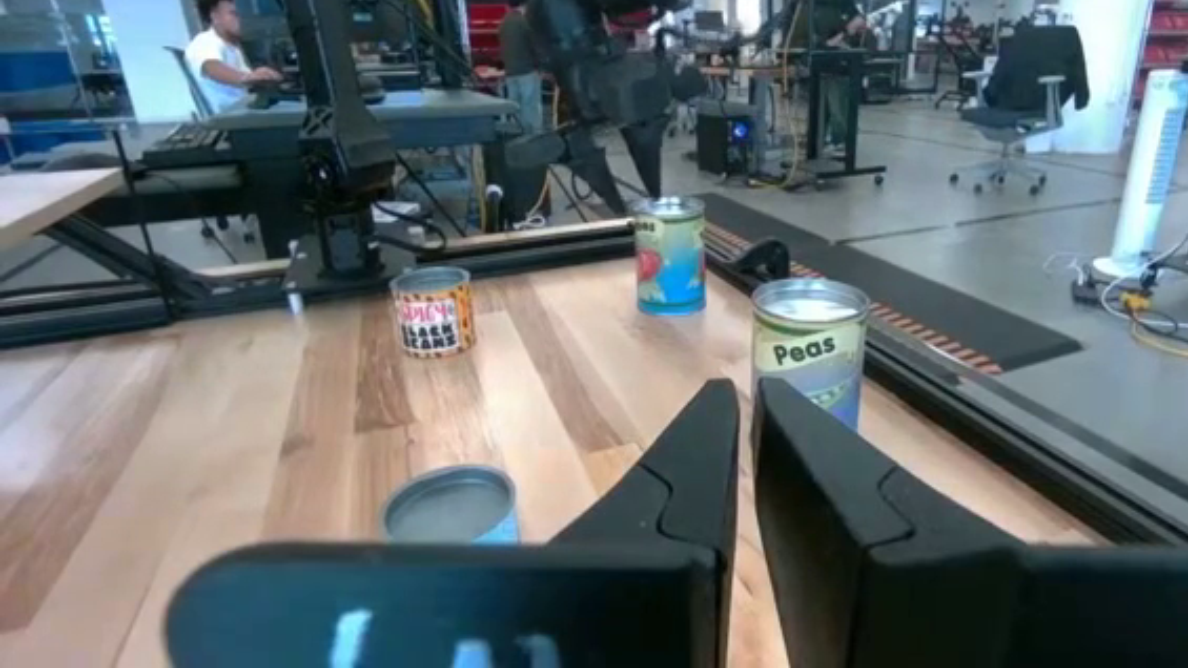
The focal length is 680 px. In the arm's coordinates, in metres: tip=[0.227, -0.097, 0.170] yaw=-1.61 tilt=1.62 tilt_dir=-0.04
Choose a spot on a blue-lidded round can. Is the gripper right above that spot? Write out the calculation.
Blue-lidded round can: at (451, 509)
Going straight down, the gripper lands: below the picture
Offset right in the picture: about -0.136 m
Offset up in the picture: about 0.202 m
Picture right, in the arm's axes = (cos(yaw), sin(yaw)) = (cos(-1.61), sin(-1.61)) = (-0.039, -0.999)
Picture up, in the arm's axes = (-sin(yaw), cos(yaw)) = (0.999, -0.039)
Move = offset right * picture right + offset up * picture up = -0.136 * (-0.039, -0.999) + 0.202 * (0.999, -0.039) = (0.207, 0.128) m
New position = tip + move = (0.227, -0.097) + (0.207, 0.128) = (0.434, 0.031) m
Distance to move = sqrt(0.207^2 + 0.128^2) = 0.243 m
Lined up (within 0.02 m)? 0.243 >= 0.02, so no
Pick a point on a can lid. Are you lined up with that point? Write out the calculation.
Can lid: at (821, 301)
Going straight down, the gripper lands: below the picture
Offset right in the picture: about 0.065 m
Offset up in the picture: about 0.278 m
Picture right, in the arm's axes = (cos(yaw), sin(yaw)) = (cos(-1.61), sin(-1.61)) = (-0.039, -0.999)
Picture up, in the arm's axes = (-sin(yaw), cos(yaw)) = (0.999, -0.039)
Move = offset right * picture right + offset up * picture up = 0.065 * (-0.039, -0.999) + 0.278 * (0.999, -0.039) = (0.275, -0.076) m
New position = tip + move = (0.227, -0.097) + (0.275, -0.076) = (0.502, -0.173) m
Distance to move = sqrt(0.275^2 + (-0.076)^2) = 0.285 m
Lined up (within 0.02 m)? 0.285 >= 0.02, so no
